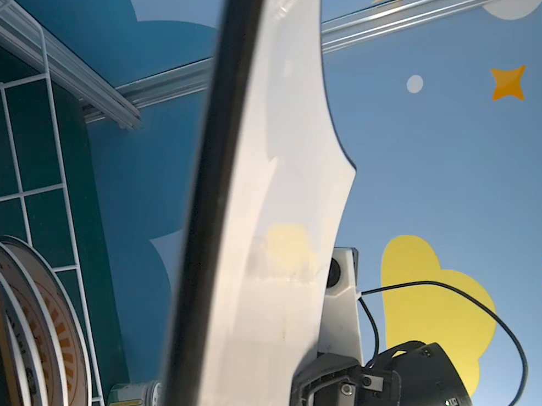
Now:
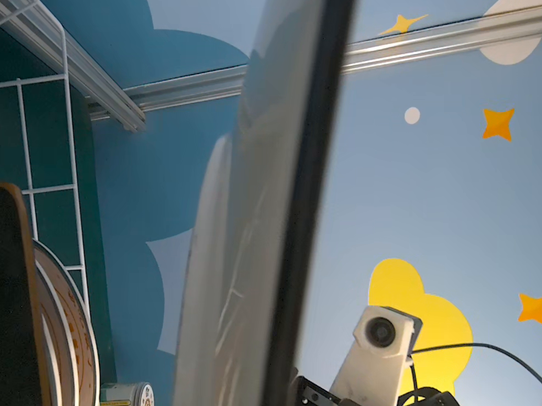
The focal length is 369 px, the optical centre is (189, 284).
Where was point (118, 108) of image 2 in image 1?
[110, 107]
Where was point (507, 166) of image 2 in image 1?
[521, 128]
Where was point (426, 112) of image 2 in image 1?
[430, 79]
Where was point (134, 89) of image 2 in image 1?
[127, 86]
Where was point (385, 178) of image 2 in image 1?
[390, 153]
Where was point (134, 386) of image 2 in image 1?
[145, 385]
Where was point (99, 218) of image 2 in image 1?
[100, 220]
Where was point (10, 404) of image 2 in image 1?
out of view
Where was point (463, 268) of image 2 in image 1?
[480, 239]
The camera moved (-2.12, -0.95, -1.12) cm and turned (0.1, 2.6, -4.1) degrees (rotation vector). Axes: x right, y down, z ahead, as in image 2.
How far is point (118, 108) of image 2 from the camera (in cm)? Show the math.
Same point in image 1: (110, 107)
Lens distortion: small, but non-square pixels can throw off triangulation
Estimated depth ≈ 64.2 cm
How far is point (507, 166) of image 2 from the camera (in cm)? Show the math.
Same point in image 1: (521, 128)
Lens distortion: small, but non-square pixels can throw off triangulation
Estimated depth ≈ 63.8 cm
